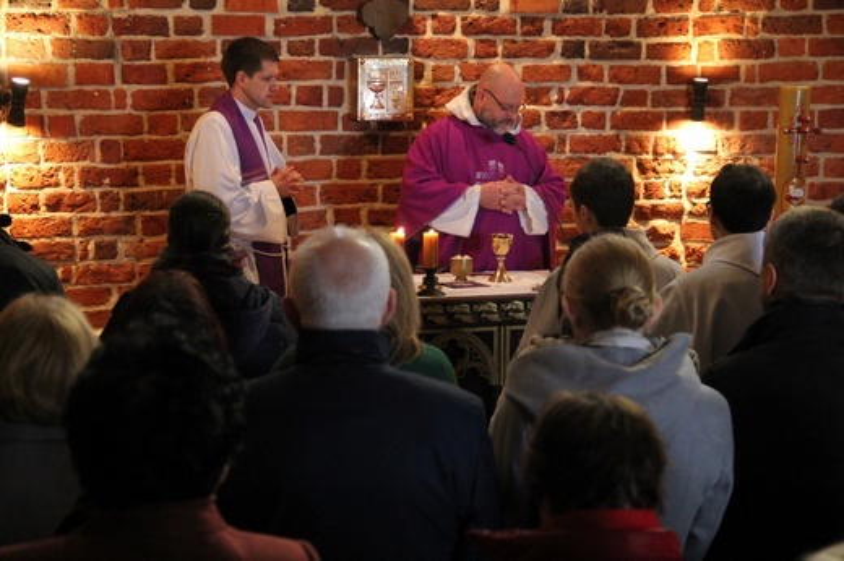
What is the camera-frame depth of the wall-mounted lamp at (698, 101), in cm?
625.4
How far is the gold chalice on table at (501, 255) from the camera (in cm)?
521.1
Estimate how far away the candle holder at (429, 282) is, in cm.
487.1
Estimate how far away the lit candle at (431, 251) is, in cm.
492.6
